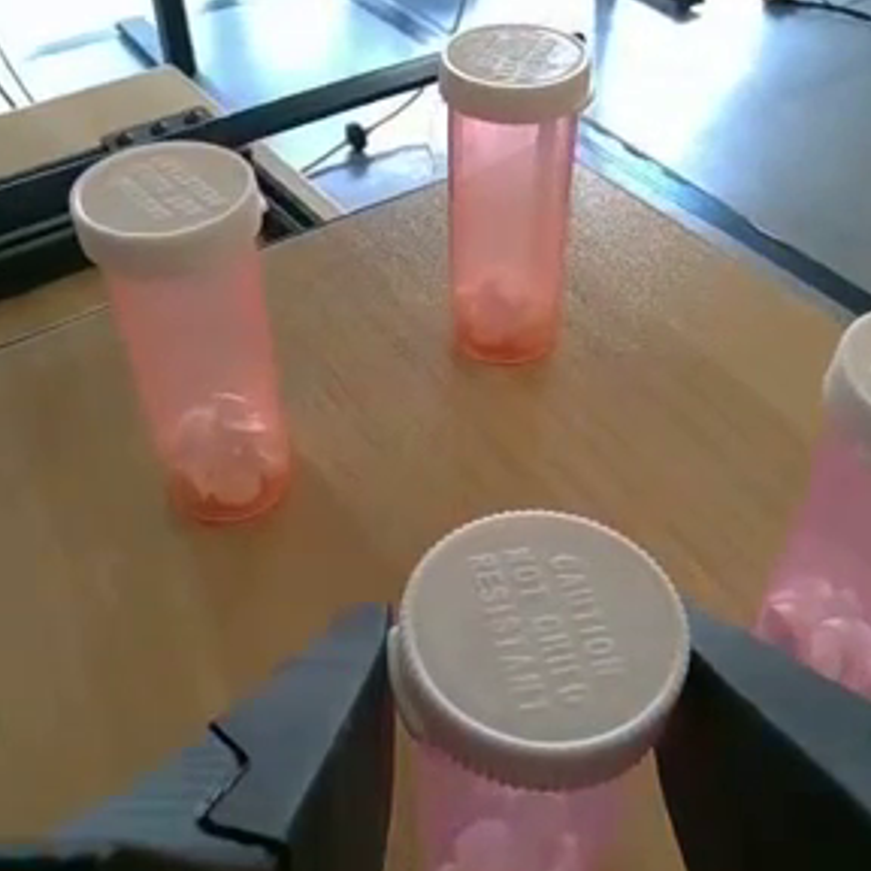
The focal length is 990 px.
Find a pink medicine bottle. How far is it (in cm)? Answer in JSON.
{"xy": [515, 74], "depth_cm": 16.8}
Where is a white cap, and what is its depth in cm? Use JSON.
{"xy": [539, 639], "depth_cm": 8.8}
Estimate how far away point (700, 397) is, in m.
0.199
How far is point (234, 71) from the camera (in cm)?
251.6
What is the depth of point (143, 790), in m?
0.065
